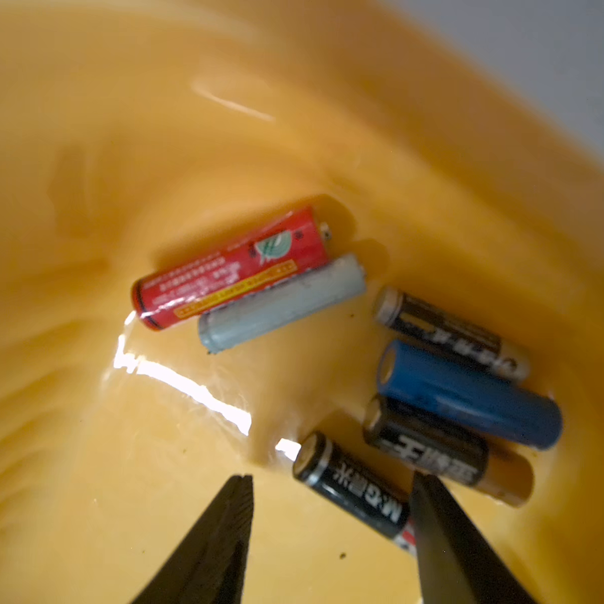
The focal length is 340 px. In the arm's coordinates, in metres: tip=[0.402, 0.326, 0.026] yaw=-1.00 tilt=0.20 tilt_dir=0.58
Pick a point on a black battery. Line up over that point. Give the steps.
Black battery: pixel (326, 468)
Where the gripper would land: (329, 493)
Gap right in the image ≈ -0.001 m
Gap up in the image ≈ 0.008 m
Image right, in the arm's axes = (cos(yaw), sin(yaw)) = (cos(-1.00), sin(-1.00)) = (0.540, -0.841)
Image up, in the arm's axes = (-sin(yaw), cos(yaw)) = (0.841, 0.540)
Move = gap right × image right + gap up × image up = -0.001 × (0.540, -0.841) + 0.008 × (0.841, 0.540) = (0.006, 0.005) m
New position = tip + move = (0.402, 0.326) + (0.006, 0.005) = (0.408, 0.331) m
Length of the move = √(0.006² + 0.005²) = 0.008 m
Lined up before moving (within 0.02 m)? 0.008 < 0.02, so yes
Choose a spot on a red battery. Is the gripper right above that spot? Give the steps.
Red battery: pixel (283, 250)
Where the gripper would land: (329, 493)
Gap right in the image ≈ -0.010 m
Gap up in the image ≈ 0.064 m
Image right, in the arm's axes = (cos(yaw), sin(yaw)) = (cos(-1.00), sin(-1.00)) = (0.540, -0.841)
Image up, in the arm's axes = (-sin(yaw), cos(yaw)) = (0.841, 0.540)
Move = gap right × image right + gap up × image up = -0.010 × (0.540, -0.841) + 0.064 × (0.841, 0.540) = (0.048, 0.043) m
New position = tip + move = (0.402, 0.326) + (0.048, 0.043) = (0.450, 0.369) m
Length of the move = √(0.048² + 0.043²) = 0.064 m
Lined up (within 0.02 m)? 0.064 ≥ 0.02, so no
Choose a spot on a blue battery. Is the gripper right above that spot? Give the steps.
Blue battery: pixel (420, 378)
Where the gripper would land: (329, 493)
Gap right in the image ≈ 0.023 m
Gap up in the image ≈ 0.034 m
Image right, in the arm's axes = (cos(yaw), sin(yaw)) = (cos(-1.00), sin(-1.00)) = (0.540, -0.841)
Image up, in the arm's axes = (-sin(yaw), cos(yaw)) = (0.841, 0.540)
Move = gap right × image right + gap up × image up = 0.023 × (0.540, -0.841) + 0.034 × (0.841, 0.540) = (0.041, -0.001) m
New position = tip + move = (0.402, 0.326) + (0.041, -0.001) = (0.443, 0.325) m
Length of the move = √(0.041² + (-0.001)²) = 0.041 m
Lined up (within 0.02 m)? 0.041 ≥ 0.02, so no
